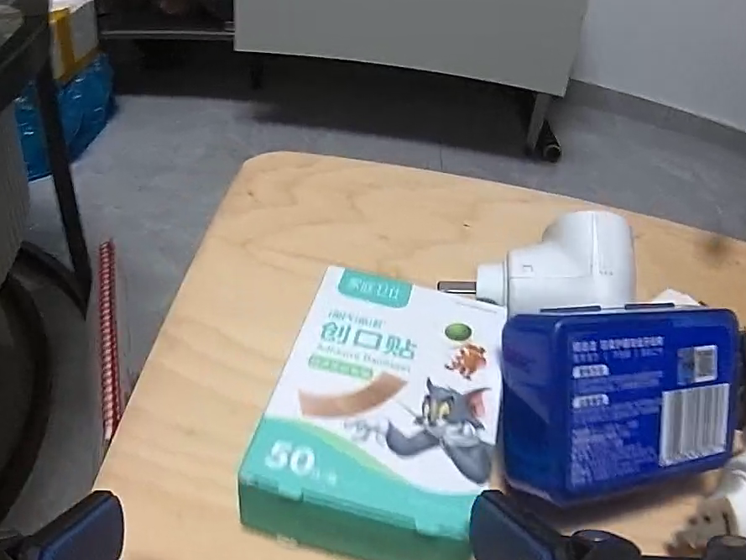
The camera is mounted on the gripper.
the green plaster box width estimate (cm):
6.7
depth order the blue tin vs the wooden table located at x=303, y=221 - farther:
wooden table
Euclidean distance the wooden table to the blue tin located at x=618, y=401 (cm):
18.2
